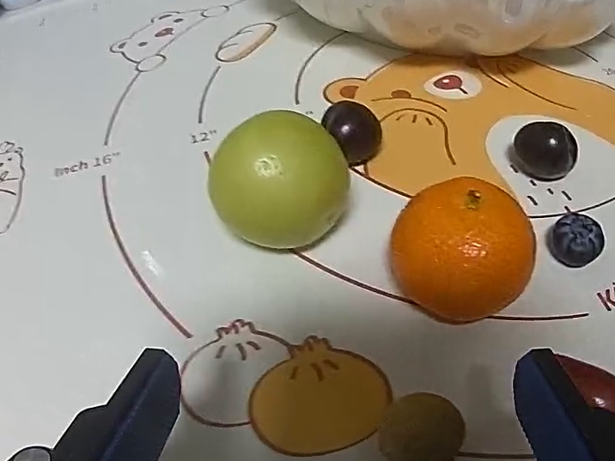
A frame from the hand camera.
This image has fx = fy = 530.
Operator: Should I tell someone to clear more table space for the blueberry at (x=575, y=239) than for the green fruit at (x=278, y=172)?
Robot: no
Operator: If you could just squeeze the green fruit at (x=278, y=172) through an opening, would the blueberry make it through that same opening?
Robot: yes
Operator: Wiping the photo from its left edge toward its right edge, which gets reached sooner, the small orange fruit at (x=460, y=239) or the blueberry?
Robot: the small orange fruit
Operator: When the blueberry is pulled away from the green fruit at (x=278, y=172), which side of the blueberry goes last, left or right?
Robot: left
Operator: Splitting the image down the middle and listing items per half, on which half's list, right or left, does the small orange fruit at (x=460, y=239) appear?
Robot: right
